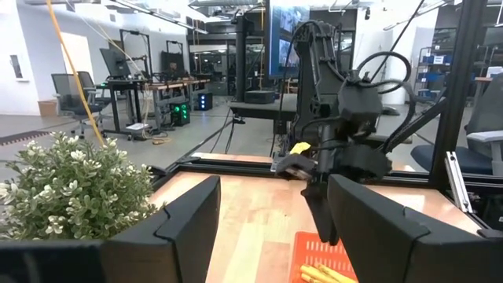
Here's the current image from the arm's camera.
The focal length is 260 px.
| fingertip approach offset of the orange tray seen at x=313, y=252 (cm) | 21.4 |
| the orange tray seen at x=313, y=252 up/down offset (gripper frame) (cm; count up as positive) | -23.7 |
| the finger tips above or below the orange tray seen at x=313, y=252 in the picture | above |
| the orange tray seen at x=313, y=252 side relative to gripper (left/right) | right |
